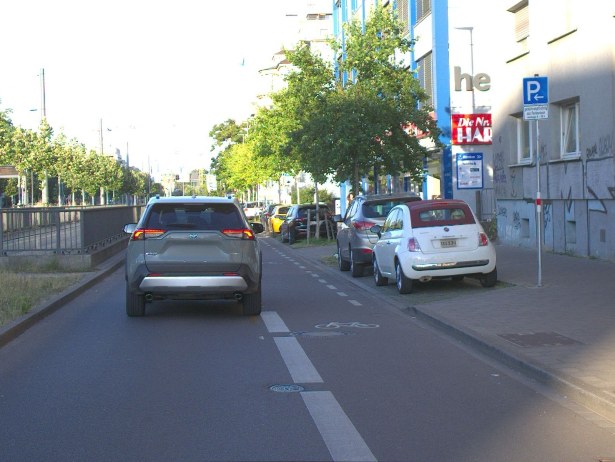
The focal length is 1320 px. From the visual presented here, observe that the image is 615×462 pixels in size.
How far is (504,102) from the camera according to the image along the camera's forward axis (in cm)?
3646

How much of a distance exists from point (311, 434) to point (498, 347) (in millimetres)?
4685

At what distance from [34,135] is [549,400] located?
200 ft

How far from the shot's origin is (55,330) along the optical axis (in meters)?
15.9

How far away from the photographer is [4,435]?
8737 mm

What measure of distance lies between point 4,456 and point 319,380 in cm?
389

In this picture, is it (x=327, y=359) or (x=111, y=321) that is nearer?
(x=327, y=359)

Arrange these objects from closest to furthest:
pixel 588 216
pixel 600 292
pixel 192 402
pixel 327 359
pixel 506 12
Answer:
pixel 192 402
pixel 327 359
pixel 600 292
pixel 588 216
pixel 506 12

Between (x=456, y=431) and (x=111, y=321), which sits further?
(x=111, y=321)

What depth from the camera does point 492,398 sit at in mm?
10321

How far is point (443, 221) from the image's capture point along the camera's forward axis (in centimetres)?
2154

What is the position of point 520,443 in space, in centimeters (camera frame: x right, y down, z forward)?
(135, 134, 838)

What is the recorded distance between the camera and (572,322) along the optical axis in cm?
1519

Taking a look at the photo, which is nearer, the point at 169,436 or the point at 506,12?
the point at 169,436

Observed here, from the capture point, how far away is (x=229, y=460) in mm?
7919

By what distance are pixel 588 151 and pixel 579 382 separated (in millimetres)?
19478

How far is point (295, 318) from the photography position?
57.7 ft

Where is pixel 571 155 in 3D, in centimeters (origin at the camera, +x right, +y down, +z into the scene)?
(611, -173, 3051)

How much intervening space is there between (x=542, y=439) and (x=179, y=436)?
2369mm

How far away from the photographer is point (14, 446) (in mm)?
8394

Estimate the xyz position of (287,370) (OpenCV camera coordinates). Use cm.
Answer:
(-19, 127, 1205)

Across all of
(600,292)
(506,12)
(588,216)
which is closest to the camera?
(600,292)

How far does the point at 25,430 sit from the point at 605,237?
66.7 feet
